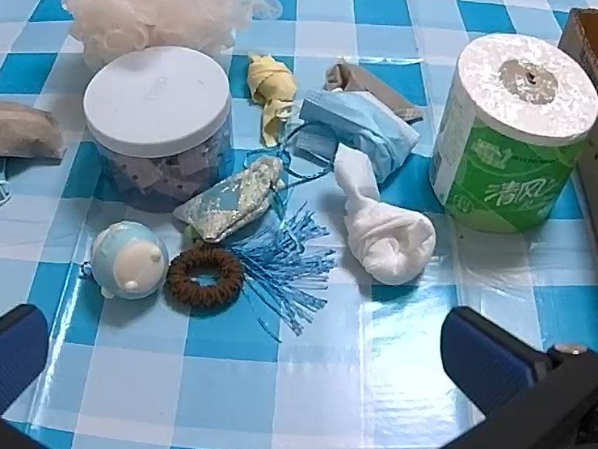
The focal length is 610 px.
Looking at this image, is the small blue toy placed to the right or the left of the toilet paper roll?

left

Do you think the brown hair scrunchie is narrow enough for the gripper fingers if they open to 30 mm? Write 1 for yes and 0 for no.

0

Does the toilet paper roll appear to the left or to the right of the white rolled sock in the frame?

right

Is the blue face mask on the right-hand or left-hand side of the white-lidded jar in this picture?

right

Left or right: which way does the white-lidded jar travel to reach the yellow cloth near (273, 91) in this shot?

right

